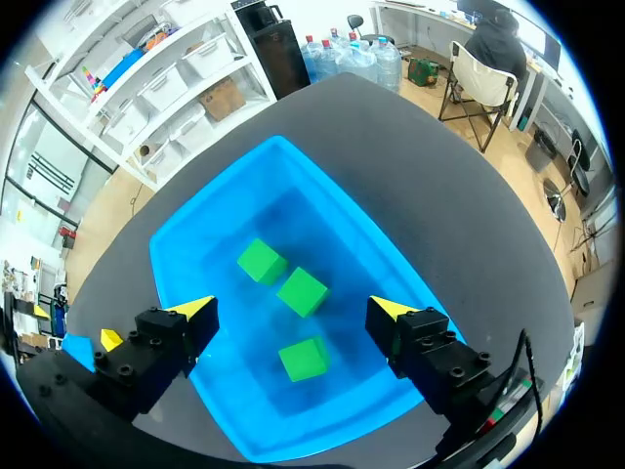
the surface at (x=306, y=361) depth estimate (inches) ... 5.1
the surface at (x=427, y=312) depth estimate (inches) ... 2.9
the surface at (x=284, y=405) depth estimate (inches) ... 5.7
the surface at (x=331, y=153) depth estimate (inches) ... 9.5
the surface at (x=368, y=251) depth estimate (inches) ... 6.2
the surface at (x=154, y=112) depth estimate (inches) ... 35.6
